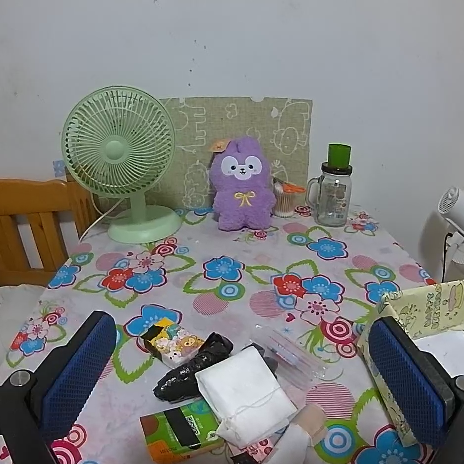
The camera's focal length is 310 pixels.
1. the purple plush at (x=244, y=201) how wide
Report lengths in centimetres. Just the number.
13
